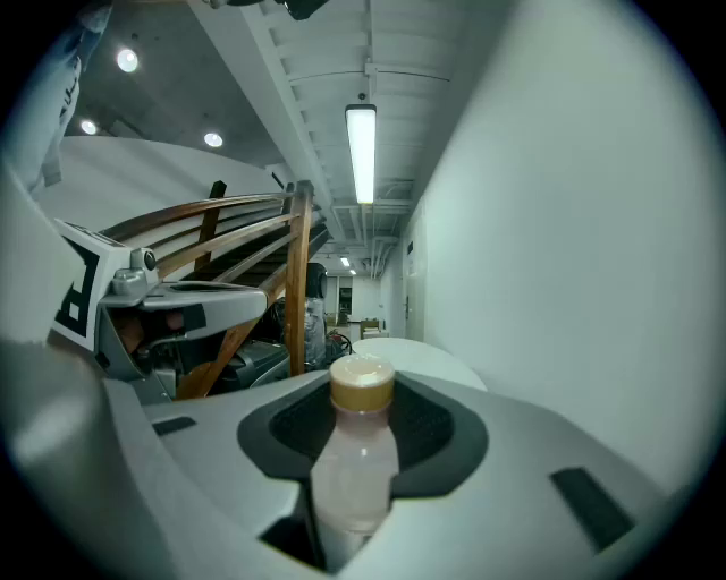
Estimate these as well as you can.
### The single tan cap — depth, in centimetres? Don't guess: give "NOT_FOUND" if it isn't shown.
6.2 centimetres

